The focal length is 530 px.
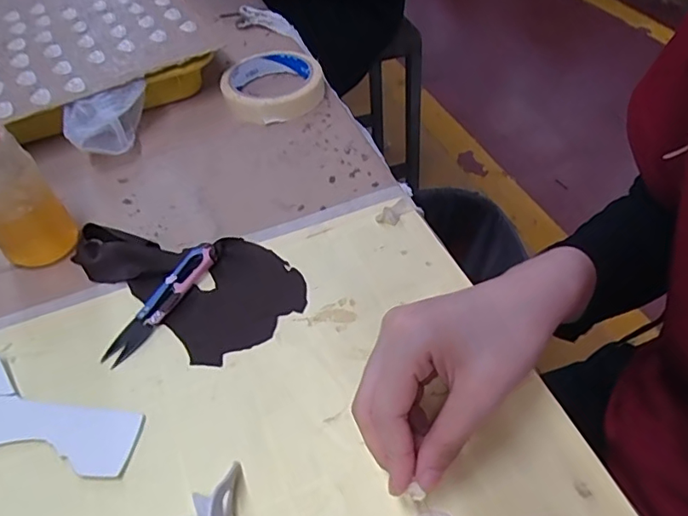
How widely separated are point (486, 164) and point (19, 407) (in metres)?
1.407

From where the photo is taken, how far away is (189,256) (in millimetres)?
382

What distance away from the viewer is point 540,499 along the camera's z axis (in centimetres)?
26.7

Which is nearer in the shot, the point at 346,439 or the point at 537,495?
the point at 537,495

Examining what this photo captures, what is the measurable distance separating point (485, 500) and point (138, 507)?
0.180 metres

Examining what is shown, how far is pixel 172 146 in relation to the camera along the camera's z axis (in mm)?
488

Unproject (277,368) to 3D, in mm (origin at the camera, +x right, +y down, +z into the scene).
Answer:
(-41, 68, 332)

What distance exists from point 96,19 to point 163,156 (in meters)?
0.203

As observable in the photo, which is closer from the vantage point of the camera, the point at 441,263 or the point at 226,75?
the point at 441,263

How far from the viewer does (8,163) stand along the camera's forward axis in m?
0.353

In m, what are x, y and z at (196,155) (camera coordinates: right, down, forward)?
(-0.128, -0.090, 0.474)

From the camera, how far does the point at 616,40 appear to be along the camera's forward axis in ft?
6.490

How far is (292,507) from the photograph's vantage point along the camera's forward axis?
0.276m

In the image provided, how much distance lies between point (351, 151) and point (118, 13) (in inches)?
12.07

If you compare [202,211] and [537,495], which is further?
[202,211]

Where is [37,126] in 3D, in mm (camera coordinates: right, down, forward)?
(-264, -114, 482)

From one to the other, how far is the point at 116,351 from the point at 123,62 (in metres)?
0.286

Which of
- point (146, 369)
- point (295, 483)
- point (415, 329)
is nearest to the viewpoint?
point (415, 329)

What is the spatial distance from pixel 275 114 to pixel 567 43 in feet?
6.588

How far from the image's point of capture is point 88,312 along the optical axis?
375mm

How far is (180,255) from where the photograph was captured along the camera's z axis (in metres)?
0.392

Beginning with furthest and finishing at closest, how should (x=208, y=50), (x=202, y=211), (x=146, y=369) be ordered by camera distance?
(x=208, y=50) → (x=202, y=211) → (x=146, y=369)

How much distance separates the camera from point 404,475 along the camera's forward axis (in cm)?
25.7
